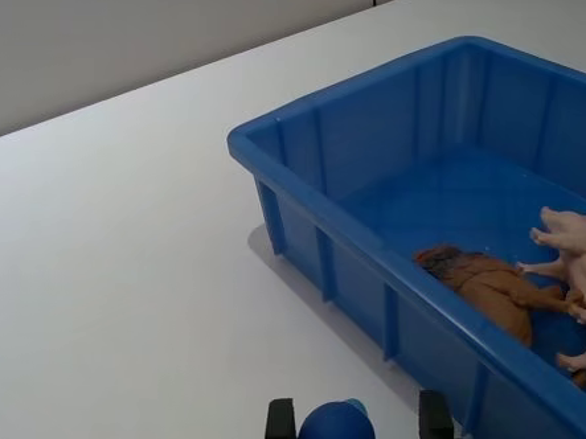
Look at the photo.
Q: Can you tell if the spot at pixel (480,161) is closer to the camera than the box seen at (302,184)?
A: No
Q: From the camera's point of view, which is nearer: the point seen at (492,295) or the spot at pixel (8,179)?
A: The point seen at (492,295)
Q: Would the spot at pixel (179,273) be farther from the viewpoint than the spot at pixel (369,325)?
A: Yes
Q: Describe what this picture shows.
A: A blue plastic bin holding brown and pinkish animal-like figures sits on a white surface, with the tips of a gripper and a round blue object at the bottom edge.
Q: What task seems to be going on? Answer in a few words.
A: Possibly moving objects into or out of a bin
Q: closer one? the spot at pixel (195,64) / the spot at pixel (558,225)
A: The spot at pixel (558,225)
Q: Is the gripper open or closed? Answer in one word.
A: Open
